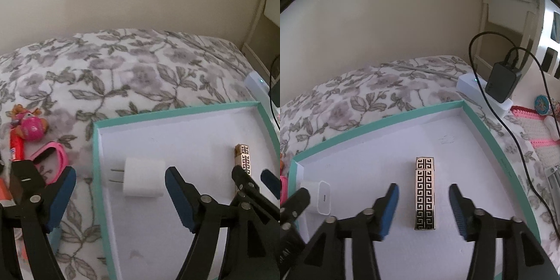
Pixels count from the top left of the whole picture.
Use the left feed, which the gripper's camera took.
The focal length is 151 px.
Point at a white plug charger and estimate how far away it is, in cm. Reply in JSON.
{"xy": [142, 176], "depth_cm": 14.2}
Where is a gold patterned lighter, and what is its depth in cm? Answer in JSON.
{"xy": [242, 157], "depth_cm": 15.0}
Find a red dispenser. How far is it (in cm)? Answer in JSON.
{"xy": [17, 147], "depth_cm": 17.4}
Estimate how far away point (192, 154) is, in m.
0.175
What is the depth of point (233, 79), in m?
0.241
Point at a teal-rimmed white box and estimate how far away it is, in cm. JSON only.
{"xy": [95, 157], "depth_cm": 15.4}
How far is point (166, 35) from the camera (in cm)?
31.4
